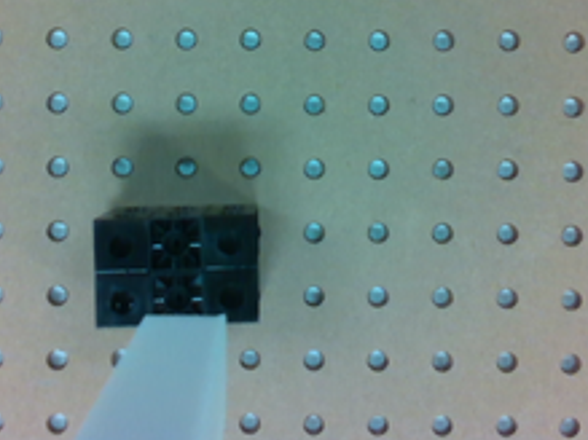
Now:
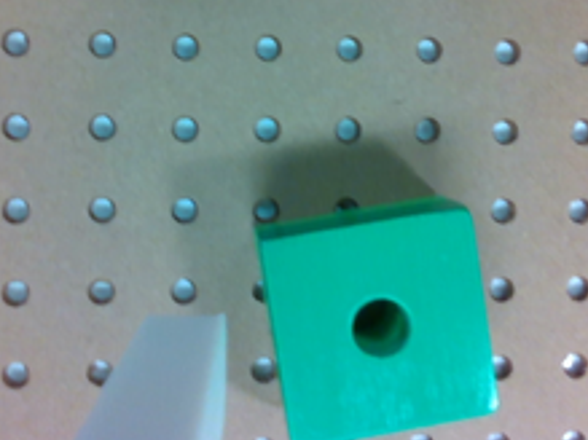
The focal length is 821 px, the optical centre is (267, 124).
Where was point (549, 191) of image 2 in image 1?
out of view
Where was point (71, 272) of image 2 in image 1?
out of view
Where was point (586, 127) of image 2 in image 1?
out of view
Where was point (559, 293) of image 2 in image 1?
out of view
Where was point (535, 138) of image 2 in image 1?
out of view
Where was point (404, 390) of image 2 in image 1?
out of view
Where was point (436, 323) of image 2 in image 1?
out of view
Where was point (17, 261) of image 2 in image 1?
out of view
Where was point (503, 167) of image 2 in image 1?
out of view
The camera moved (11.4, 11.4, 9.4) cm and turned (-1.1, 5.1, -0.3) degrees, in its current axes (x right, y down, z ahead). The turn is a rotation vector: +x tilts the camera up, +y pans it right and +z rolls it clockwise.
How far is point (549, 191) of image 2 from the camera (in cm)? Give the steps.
Same point in image 1: out of view, so can't triangulate
Depth ≈ 25.7 cm
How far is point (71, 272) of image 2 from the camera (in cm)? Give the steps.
Same point in image 1: out of view, so can't triangulate
Depth ≈ 24.5 cm
